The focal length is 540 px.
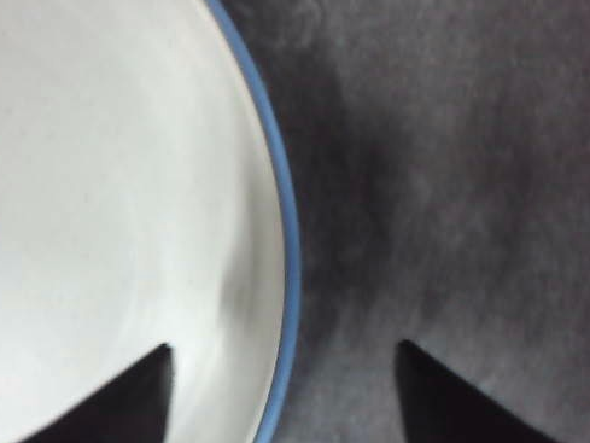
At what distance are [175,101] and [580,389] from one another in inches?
4.79

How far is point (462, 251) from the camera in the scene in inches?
5.40

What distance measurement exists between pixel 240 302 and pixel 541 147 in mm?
82

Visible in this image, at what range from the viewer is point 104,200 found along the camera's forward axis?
149 mm

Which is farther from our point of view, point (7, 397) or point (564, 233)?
point (7, 397)

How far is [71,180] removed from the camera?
0.151 m

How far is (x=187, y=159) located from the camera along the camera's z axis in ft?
0.456

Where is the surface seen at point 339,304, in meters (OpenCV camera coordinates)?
(0.012, 0.022, 0.144)

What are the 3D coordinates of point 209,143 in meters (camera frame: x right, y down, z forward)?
(-0.021, -0.019, 0.135)

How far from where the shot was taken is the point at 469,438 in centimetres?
8.3

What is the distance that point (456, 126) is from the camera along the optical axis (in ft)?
0.446

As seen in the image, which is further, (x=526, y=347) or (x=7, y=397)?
(x=7, y=397)

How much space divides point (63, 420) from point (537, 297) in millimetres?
108

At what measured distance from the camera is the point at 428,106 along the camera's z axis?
13.7 centimetres

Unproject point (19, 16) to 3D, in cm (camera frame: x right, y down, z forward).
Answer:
(-7.6, -5.6, 14.9)

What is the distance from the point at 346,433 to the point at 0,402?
102 mm

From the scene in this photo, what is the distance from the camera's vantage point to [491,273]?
0.447 feet

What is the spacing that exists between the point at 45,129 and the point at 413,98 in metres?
0.101

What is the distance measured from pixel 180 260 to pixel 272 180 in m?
0.036

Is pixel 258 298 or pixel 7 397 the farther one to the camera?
pixel 7 397

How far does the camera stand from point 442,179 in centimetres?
13.7
